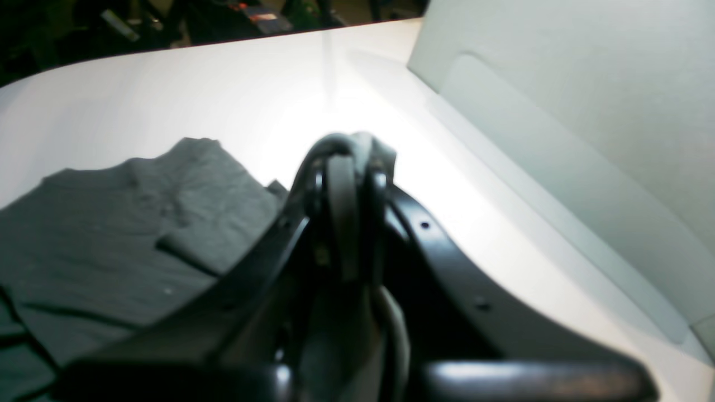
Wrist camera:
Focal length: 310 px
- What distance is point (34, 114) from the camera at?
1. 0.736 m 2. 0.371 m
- 2. 0.371 m
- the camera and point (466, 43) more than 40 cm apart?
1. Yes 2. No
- 1. Yes
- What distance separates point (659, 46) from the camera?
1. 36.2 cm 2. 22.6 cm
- 1. 36.2 cm
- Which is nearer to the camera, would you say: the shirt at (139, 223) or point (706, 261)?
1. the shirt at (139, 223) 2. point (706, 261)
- 1. the shirt at (139, 223)
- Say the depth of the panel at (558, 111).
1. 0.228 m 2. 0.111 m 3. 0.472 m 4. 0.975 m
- 3. 0.472 m
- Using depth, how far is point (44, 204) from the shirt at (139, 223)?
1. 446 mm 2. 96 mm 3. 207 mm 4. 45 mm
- 2. 96 mm
